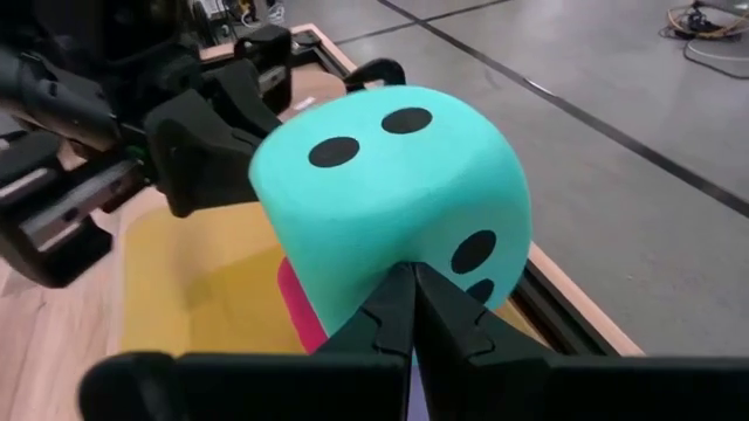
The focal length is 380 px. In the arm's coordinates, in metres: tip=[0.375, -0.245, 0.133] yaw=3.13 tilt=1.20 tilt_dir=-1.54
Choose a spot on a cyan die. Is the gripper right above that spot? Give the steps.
Cyan die: at (389, 179)
Where the gripper would land: (413, 276)
Error right in the picture ~ -0.005 m
Error up in the picture ~ 0.015 m
Picture right, in the arm's axes = (cos(yaw), sin(yaw)) = (cos(3.13), sin(3.13)) = (-1.000, 0.012)
Picture up, in the arm's axes = (-sin(yaw), cos(yaw)) = (-0.012, -1.000)
Move = error right * picture right + error up * picture up = -0.005 * (-1.000, 0.012) + 0.015 * (-0.012, -1.000) = (0.005, -0.015) m
Goal = tip + move = (0.375, -0.245) + (0.005, -0.015) = (0.380, -0.260) m
Length of the move = sqrt(0.005**2 + (-0.015)**2) = 0.016 m
Lined up (within 0.02 m)? 0.016 < 0.02, so yes
